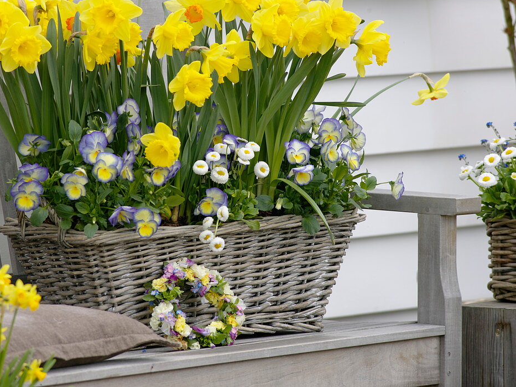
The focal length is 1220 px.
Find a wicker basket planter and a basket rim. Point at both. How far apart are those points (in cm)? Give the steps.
Wicker basket planter: pixel (246, 263), depth ≈ 200.4 cm
Basket rim: pixel (169, 229), depth ≈ 192.7 cm
Offset across the image ≈ 13.8 cm
Depth offset = 200.4 − 192.7 = 7.7 cm
Straight-line distance = √(offset across the image² + depth offset²) = √(13.8² + 7.7²) = 15.8 cm
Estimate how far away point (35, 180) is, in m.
1.917
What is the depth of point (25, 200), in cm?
191.6
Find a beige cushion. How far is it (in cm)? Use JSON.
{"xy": [71, 333], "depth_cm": 177.0}
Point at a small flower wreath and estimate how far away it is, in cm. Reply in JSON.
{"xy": [201, 288], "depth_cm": 193.6}
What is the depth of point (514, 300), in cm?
230.2
